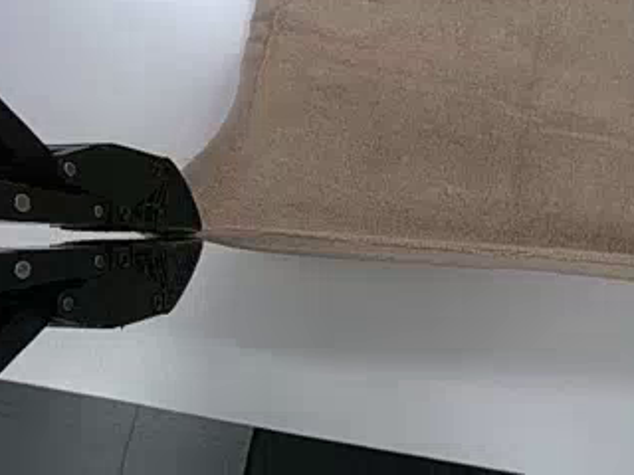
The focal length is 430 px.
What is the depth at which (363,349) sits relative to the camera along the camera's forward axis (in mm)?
258

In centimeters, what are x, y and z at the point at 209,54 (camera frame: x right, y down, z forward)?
(-6.9, -11.7, 27.8)

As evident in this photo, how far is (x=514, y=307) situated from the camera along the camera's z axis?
26.9cm

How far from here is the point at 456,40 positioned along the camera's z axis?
11.31 inches

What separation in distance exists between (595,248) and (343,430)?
0.646 feet

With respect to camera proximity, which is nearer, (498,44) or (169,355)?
(169,355)

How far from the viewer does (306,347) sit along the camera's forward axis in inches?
10.05

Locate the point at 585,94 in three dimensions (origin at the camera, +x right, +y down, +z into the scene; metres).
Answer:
(0.185, -0.099, 0.282)

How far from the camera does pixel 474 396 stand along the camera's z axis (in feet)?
0.847

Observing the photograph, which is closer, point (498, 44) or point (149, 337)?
point (149, 337)

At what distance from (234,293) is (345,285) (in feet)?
0.218

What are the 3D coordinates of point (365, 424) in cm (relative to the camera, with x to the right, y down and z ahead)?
(2.9, 11.0, 25.1)

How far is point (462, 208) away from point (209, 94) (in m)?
0.177

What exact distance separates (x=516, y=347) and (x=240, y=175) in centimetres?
20.4

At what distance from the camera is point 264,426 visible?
247 millimetres

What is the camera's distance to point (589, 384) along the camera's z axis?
0.869ft

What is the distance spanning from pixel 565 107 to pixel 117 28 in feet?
0.974

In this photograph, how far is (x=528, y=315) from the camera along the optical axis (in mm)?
268

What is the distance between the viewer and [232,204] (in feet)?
0.865

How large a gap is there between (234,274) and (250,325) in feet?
0.104
